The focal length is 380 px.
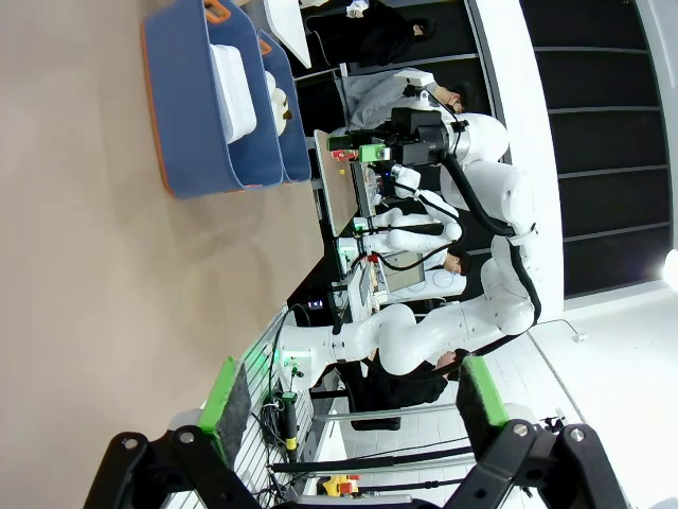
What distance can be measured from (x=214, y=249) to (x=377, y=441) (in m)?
2.717

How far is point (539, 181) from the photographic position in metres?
3.761

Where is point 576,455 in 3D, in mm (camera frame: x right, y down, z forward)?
(62, 51, 78)

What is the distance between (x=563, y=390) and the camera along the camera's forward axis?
2849 millimetres

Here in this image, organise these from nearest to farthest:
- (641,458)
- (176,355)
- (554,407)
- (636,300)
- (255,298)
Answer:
(176,355)
(255,298)
(641,458)
(554,407)
(636,300)

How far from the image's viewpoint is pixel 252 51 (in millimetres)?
542

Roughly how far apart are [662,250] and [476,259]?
100.04 inches

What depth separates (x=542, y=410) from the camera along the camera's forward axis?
2704mm

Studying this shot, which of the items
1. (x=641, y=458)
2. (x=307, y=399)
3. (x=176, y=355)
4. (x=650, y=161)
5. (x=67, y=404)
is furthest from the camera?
(x=650, y=161)

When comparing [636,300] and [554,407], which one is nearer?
[554,407]

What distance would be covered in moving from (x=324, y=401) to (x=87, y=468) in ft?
8.951

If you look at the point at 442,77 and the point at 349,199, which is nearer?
the point at 349,199

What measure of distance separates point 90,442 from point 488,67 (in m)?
4.533

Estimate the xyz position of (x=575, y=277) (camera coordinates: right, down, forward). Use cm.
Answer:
(278.4, 20.0, 392.1)

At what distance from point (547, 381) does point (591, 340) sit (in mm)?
819

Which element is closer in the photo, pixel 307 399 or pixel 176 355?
pixel 176 355

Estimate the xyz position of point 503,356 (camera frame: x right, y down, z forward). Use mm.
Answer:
(1680, 982, 3586)

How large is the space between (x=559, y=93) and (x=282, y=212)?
4.033 meters

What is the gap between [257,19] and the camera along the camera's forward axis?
103.3cm

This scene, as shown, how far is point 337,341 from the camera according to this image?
1031 mm

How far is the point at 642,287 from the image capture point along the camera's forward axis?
3719 millimetres

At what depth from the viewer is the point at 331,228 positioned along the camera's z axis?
2.014 m

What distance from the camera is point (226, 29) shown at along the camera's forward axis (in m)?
0.518
